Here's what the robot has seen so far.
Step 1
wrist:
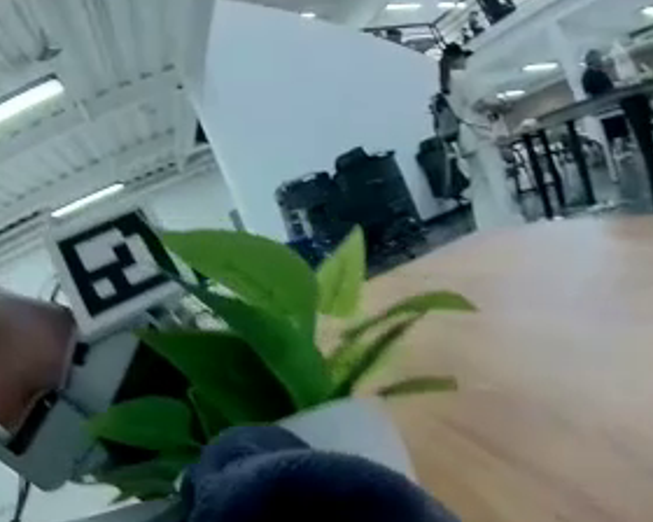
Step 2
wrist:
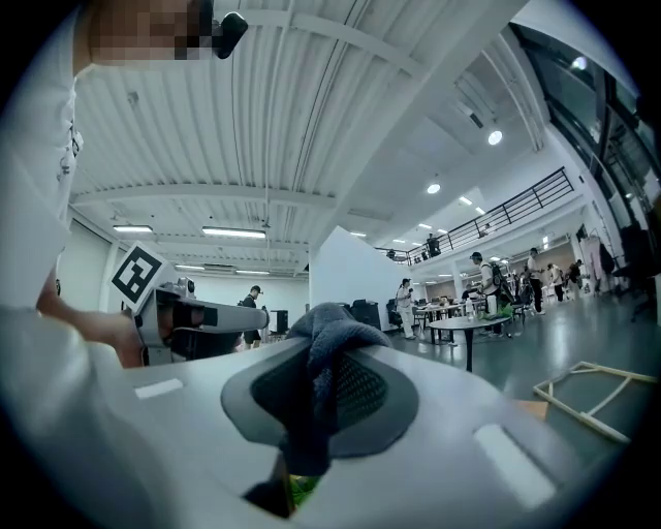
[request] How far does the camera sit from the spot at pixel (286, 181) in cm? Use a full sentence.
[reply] Relative to the camera, the spot at pixel (286, 181) sits at a depth of 200 cm.
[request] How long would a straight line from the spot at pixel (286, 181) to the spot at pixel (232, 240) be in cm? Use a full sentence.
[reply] The Euclidean distance from the spot at pixel (286, 181) to the spot at pixel (232, 240) measures 246 cm.
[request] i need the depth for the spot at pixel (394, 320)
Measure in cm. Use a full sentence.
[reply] The spot at pixel (394, 320) lies at roughly 439 cm from the camera.
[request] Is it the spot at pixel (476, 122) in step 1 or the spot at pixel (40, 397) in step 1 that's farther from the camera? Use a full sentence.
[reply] Of the spot at pixel (476, 122) in step 1 and the spot at pixel (40, 397) in step 1, the camera is farther from the spot at pixel (476, 122) in step 1.
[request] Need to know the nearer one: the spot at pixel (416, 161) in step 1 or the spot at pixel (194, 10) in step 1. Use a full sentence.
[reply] Between the spot at pixel (416, 161) in step 1 and the spot at pixel (194, 10) in step 1, the one more in the foreground is the spot at pixel (194, 10) in step 1.
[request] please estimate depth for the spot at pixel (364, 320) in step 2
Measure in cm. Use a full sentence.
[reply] Looking through the camera, the spot at pixel (364, 320) in step 2 is about 335 cm away.
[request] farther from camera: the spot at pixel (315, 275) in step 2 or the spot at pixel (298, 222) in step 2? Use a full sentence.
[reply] Comparing the spot at pixel (298, 222) in step 2 and the spot at pixel (315, 275) in step 2, the more distant object is the spot at pixel (315, 275) in step 2.
